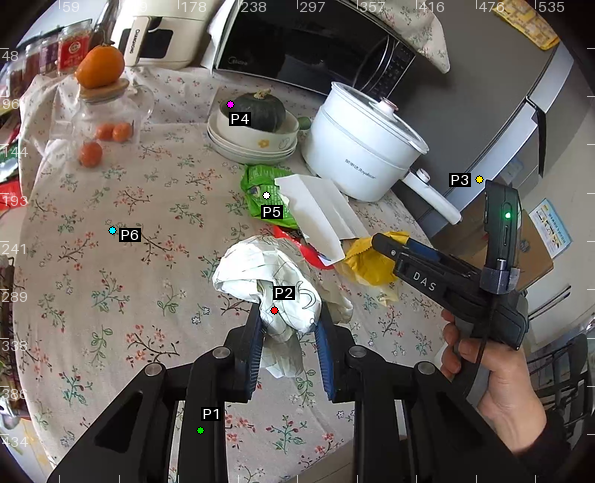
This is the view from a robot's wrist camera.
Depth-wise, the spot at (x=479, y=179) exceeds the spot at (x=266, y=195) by 5.5 inches.
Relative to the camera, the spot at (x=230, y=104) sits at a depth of 12.9 inches.
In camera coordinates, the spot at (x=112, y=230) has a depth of 8.4 inches.
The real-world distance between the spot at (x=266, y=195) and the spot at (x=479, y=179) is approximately 22.7 inches.
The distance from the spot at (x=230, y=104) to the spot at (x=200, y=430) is 16.7 inches.
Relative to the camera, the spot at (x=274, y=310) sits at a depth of 4.4 inches.
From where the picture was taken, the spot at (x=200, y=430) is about 1.6 inches away.
